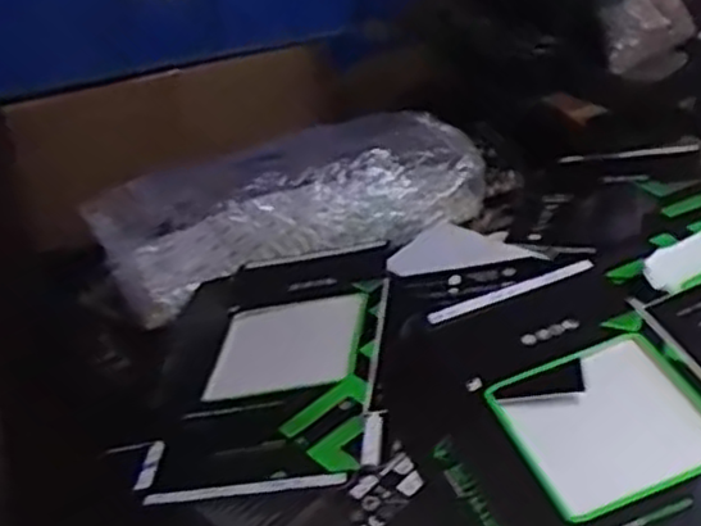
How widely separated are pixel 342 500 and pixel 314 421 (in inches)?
3.00

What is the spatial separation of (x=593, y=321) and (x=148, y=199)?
455 millimetres

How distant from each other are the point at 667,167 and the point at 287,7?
64.5 centimetres

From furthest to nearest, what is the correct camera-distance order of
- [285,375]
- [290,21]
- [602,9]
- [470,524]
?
[290,21], [602,9], [285,375], [470,524]

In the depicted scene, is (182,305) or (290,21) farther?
(290,21)

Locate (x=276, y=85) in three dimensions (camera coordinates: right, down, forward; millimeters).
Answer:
(-122, -293, 1438)

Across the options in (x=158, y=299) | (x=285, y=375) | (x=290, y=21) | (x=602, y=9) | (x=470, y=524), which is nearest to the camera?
(x=470, y=524)

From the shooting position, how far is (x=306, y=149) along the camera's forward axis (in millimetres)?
890

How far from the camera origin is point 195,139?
1406 mm

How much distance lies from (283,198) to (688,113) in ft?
1.567

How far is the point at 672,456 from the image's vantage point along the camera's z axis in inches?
21.52

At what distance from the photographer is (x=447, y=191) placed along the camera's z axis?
0.901m

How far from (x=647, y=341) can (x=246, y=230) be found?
1.371 feet

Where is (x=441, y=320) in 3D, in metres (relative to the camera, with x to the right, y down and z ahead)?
(0.071, 0.045, 0.678)

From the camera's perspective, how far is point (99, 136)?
1.303 meters

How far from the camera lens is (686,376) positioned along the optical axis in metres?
0.597

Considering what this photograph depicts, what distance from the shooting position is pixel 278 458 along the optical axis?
0.607 meters

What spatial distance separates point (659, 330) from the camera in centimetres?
63.3

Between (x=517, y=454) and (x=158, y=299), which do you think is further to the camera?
(x=158, y=299)

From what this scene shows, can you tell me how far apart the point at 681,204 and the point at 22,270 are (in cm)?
83.4

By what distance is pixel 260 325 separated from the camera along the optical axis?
766 millimetres

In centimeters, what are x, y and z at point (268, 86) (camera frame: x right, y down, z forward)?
(-13.4, -28.9, 143.3)

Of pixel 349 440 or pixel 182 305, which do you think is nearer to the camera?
pixel 349 440
